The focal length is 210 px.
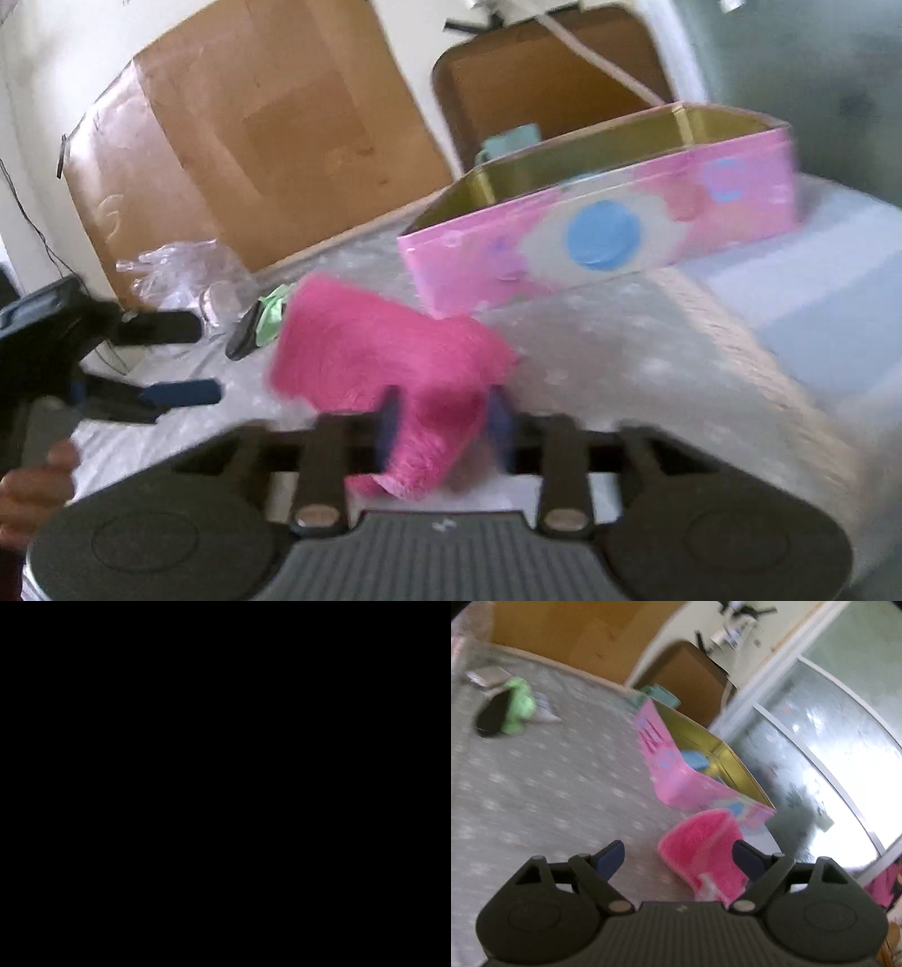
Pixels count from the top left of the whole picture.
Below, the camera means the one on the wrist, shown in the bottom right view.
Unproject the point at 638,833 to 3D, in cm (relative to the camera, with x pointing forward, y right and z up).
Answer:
(23.1, -5.0, -4.8)

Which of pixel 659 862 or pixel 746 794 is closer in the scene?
pixel 659 862

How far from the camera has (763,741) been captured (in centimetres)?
66.9

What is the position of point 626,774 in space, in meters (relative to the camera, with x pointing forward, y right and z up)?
(0.298, -0.080, 0.025)

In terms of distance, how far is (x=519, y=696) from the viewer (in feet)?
0.647

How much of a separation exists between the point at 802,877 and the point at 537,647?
0.540m

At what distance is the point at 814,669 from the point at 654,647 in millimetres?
552

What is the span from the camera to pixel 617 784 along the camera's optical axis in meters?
0.267

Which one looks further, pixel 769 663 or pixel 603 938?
pixel 769 663

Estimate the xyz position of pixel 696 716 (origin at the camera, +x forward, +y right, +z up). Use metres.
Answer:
(0.679, 0.049, 0.260)

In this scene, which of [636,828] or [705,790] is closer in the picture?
[636,828]

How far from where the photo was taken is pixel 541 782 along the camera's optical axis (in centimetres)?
18.4

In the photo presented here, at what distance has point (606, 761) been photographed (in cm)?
28.9

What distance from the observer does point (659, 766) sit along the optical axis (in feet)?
1.081

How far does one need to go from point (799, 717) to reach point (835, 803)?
30.4cm

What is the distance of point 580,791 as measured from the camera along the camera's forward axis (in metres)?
0.216

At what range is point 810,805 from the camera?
0.561 m

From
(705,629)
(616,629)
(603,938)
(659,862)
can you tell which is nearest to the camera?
(603,938)

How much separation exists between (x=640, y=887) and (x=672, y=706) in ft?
1.596

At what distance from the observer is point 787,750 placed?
613 mm

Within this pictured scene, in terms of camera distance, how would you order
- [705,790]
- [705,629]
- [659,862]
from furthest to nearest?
[705,629] → [705,790] → [659,862]

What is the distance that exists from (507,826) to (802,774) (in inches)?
27.57

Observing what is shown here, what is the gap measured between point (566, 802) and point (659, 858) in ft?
0.391
